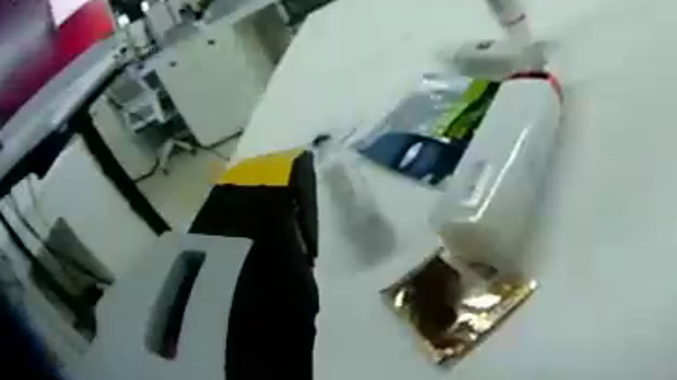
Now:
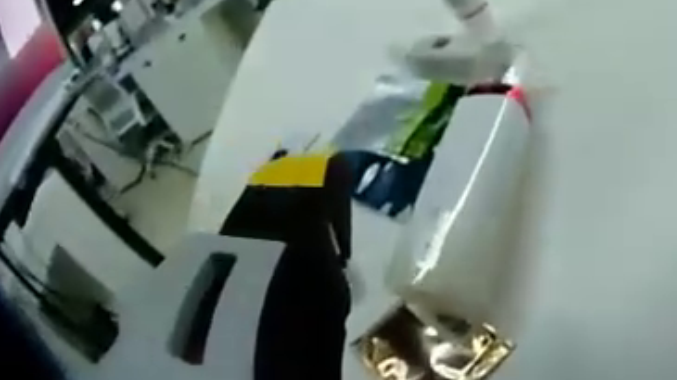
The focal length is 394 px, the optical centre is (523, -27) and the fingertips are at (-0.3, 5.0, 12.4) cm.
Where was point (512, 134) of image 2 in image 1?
[549, 116]
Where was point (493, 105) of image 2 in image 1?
[534, 88]
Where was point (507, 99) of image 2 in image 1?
[546, 84]
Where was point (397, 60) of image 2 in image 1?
[443, 60]
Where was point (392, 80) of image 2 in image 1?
[436, 77]
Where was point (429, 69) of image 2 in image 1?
[472, 68]
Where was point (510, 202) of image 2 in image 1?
[543, 171]
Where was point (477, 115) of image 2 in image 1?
[519, 94]
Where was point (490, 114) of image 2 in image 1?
[531, 93]
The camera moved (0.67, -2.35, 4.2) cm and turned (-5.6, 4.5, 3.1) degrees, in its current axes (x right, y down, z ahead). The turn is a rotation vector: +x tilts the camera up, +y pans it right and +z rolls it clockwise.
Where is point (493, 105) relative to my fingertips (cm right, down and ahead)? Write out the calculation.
Match in image 1: (534, 88)
Lens distortion: small
Corrected for the turn = (534, 88) rotated by (5.6, -4.5, -3.1) degrees = (508, 47)
Disparity in y = 47 − 105 = -58 px
Pixels from centre = 47 − (-27) = 74 px
Depth = (focal length × move down − pixels from centre × move ahead) ÷ disparity = (394 × (-2.35) − 74 × 4.2) ÷ (-58) = (-925.9 − 310.8) ÷ (-58) = -1236.7 ÷ (-58) = 21.3 cm
Right of the camera ≈ -1.7 cm
Down from the camera ≈ 7.5 cm
From the fingertips = (right, down, depth) − fingertips = (-1.7, 7.5, 21.3) − (-0.3, 5.0, 12.4) = (-1.4, 2.5, 8.9) cm
Would closing now pinch that exact spot? no
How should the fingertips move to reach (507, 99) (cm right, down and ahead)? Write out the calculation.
Match in image 1: (546, 84)
Lens distortion: small
Corrected for the turn = (546, 84) rotated by (5.6, -4.5, -3.1) degrees = (520, 43)
Disparity in y = 43 − 99 = -56 px
Pixels from centre = 43 − (-27) = 70 px
Depth = (focal length × move down − pixels from centre × move ahead) ÷ disparity = (394 × (-2.35) − 70 × 4.2) ÷ (-56) = (-925.9 − 294) ÷ (-56) = -1219.9 ÷ (-56) = 21.8 cm
Right of the camera ≈ -0.9 cm
Down from the camera ≈ 7.2 cm
From the fingertips = (right, down, depth) − fingertips = (-0.9, 7.2, 21.8) − (-0.3, 5.0, 12.4) = (-0.6, 2.2, 9.4) cm
Would closing now pinch that exact spot? no
